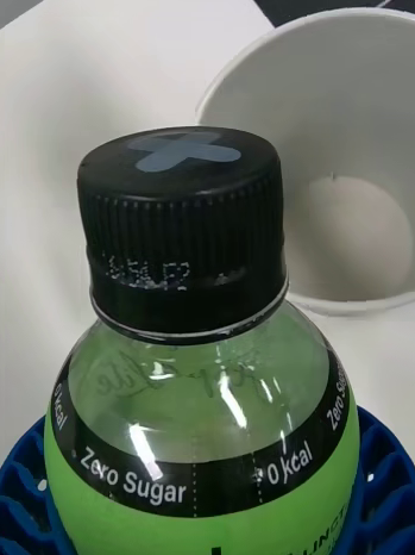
Comparing the bottle located at 197,378 and point 77,226, the more distant object is point 77,226.
Between point 41,16 and point 87,309, the one that comes first in depth is point 87,309.
Point 265,64 appears at a camera distance of 33.3 cm.
Relative to the camera, point 31,73 sits at a depth of 67.6 cm.
The offset in depth of point 2,61 relative to point 212,58 is 9.7 cm.
In the real scene, point 2,61 and the bottle located at 197,378 are separated by 76.7 cm, point to point.
